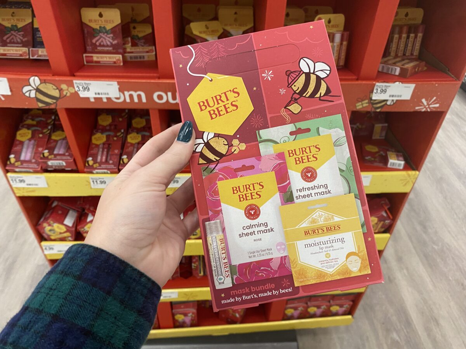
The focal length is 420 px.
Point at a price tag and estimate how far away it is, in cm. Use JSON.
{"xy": [97, 88], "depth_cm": 67.6}
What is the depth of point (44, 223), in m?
0.89
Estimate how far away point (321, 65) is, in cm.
56.8
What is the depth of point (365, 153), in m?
0.86
